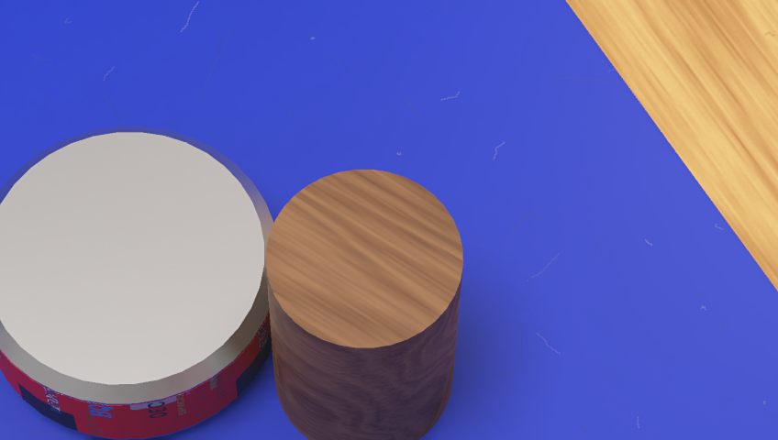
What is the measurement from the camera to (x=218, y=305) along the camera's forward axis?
70.2 cm

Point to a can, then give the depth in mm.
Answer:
(132, 282), 705 mm

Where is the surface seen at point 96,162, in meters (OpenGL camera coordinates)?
(-0.082, 0.016, -0.721)

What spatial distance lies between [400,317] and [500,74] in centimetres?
14.2

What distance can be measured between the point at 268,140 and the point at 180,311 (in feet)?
0.269

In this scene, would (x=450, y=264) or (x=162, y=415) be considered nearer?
(x=450, y=264)

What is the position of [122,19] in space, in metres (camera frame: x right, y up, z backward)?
(-0.081, 0.061, -0.782)

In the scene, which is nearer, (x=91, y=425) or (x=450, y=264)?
(x=450, y=264)

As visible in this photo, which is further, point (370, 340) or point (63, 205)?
point (63, 205)

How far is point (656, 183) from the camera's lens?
75.9 cm

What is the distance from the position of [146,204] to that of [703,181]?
16.6cm

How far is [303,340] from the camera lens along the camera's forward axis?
2.165 feet

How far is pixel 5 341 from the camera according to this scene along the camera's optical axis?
0.699m

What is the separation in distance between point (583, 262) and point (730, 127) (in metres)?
0.063

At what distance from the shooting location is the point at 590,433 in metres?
0.724

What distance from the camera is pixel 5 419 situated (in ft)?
2.376

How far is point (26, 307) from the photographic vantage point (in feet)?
2.300

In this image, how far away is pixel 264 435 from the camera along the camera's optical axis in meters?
0.723
